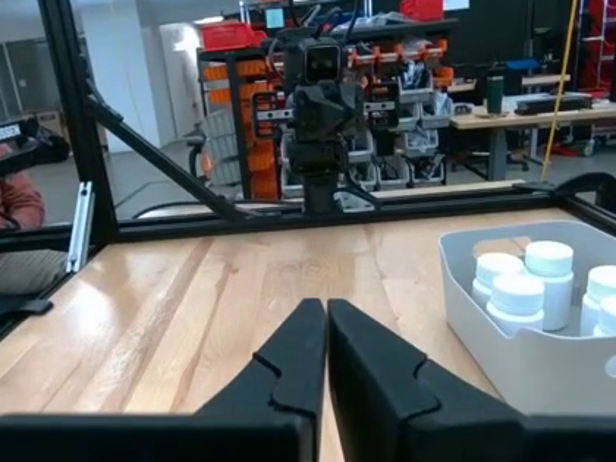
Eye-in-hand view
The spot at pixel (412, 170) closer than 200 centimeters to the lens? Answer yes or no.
No.
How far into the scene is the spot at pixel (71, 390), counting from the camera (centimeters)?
39.6 centimeters.
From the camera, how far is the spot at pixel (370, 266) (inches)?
23.6 inches.
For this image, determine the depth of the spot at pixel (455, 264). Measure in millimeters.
454 millimeters.
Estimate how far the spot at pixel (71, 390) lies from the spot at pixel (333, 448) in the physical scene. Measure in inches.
9.3 inches.
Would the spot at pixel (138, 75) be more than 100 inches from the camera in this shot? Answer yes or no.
Yes.
